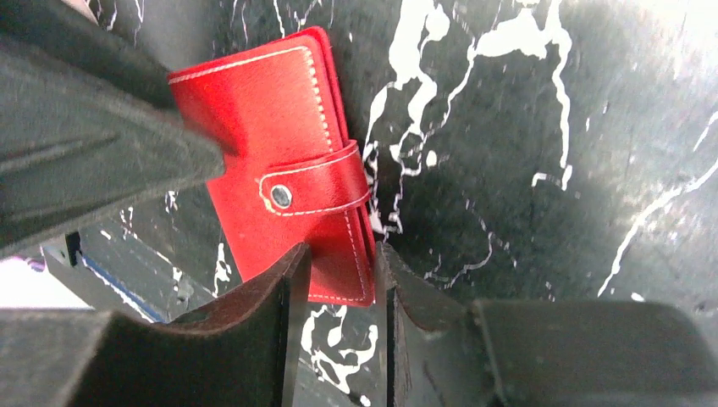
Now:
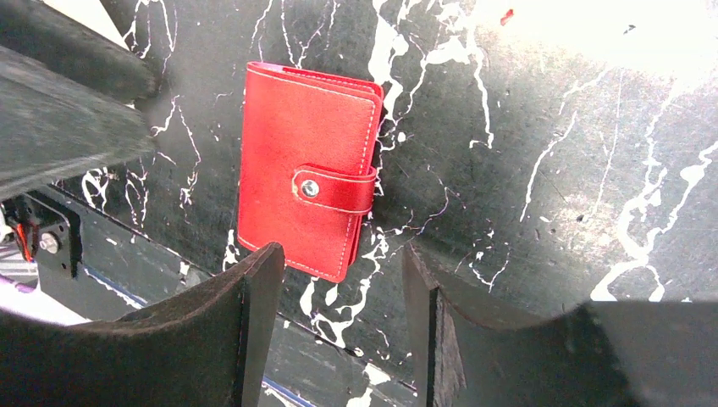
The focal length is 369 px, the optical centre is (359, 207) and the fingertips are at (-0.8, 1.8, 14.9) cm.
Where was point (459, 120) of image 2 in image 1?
[520, 144]
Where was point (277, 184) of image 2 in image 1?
[251, 206]
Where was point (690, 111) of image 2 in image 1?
out of view
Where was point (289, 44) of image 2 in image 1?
[281, 17]
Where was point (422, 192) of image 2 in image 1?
[456, 235]
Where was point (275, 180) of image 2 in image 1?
[247, 201]
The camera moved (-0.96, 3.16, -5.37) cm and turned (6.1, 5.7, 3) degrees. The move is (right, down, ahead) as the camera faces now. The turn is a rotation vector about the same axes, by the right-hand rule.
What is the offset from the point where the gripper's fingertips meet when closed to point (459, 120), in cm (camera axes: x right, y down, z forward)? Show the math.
Same point in image 1: (520, 144)
Lens distortion: small
Without the rotation = (520, 144) rotated by (-6.1, -5.7, -3) degrees = (474, 178)
Shift in y = 178 − 120 = 58 px
Pixels from centre = 178 − 207 = -29 px
Depth = (focal length × move down − pixels from centre × move ahead) / shift = (369 × 3.16 − (-29) × (-5.37)) / 58 = (1166.04 − 155.73) / 58 = 1010.31 / 58 = 17.4 cm
Right of the camera = (x − centre x) × depth / focal length = (459 − 359) × 17.4 / 369 = 4.7 cm
Down from the camera = (y − centre y) × depth / focal length = (120 − 207) × 17.4 / 369 = -4.1 cm
Offset = (right, down, depth) − fingertips = (4.7, -4.1, 17.4) − (-0.8, 1.8, 14.9) = (5.5, -5.9, 2.5) cm
Between the fingers? no
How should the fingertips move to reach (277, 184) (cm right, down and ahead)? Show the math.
Same point in image 1: (251, 206)
Lens distortion: small
Without the rotation = (251, 206) rotated by (-6.1, -5.7, -3) degrees = (210, 253)
Shift in y = 253 − 184 = 69 px
Pixels from centre = 253 − 207 = 46 px
Depth = (focal length × move down − pixels from centre × move ahead) / shift = (369 × 3.16 − 46 × (-5.37)) / 69 = (1166.04 − (-247.02)) / 69 = 1413.06 / 69 = 20.5 cm
Right of the camera = (x − centre x) × depth / focal length = (277 − 359) × 20.5 / 369 = -4.6 cm
Down from the camera = (y − centre y) × depth / focal length = (184 − 207) × 20.5 / 369 = -1.3 cm
Offset = (right, down, depth) − fingertips = (-4.6, -1.3, 20.5) − (-0.8, 1.8, 14.9) = (-3.8, -3.1, 5.6) cm
Between the fingers? no
